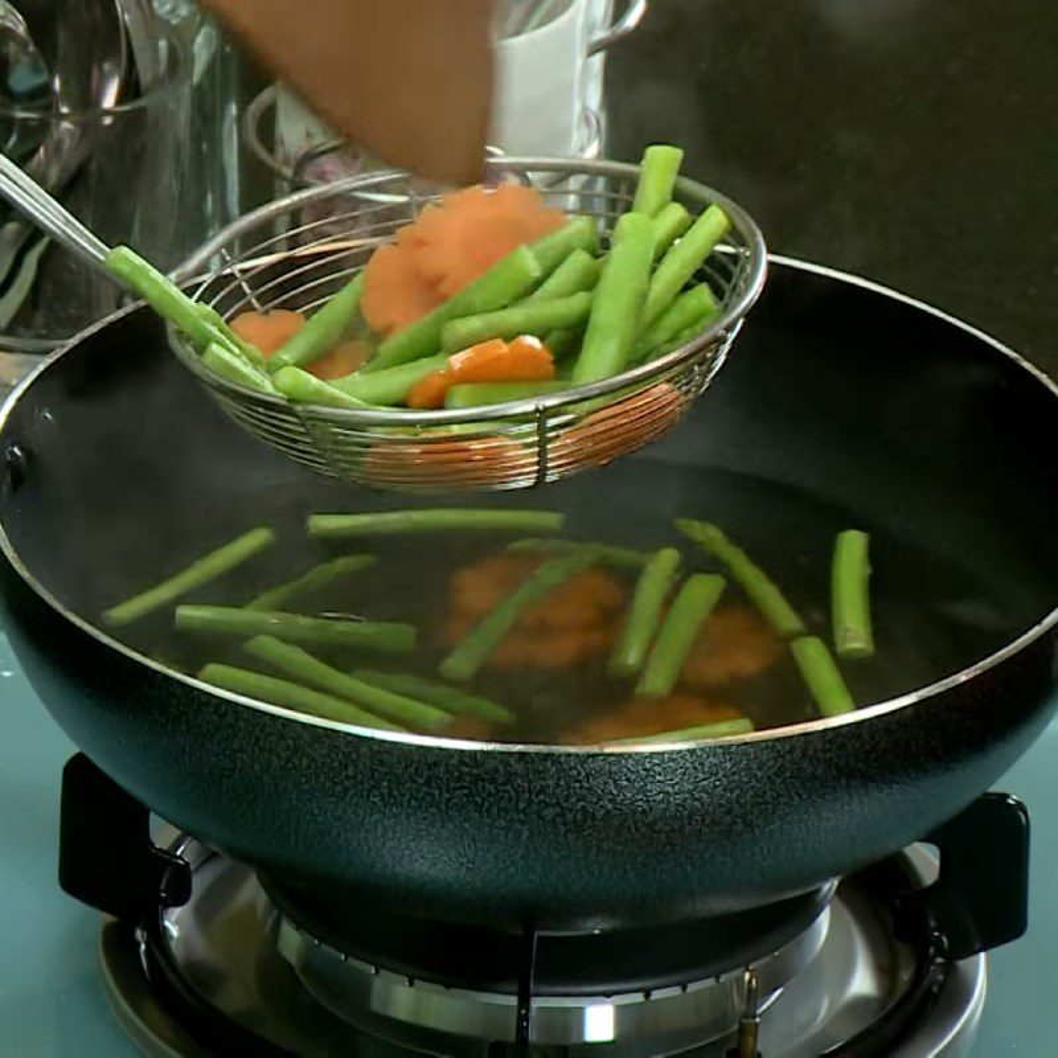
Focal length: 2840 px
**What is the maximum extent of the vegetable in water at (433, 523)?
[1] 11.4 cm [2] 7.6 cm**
[2]

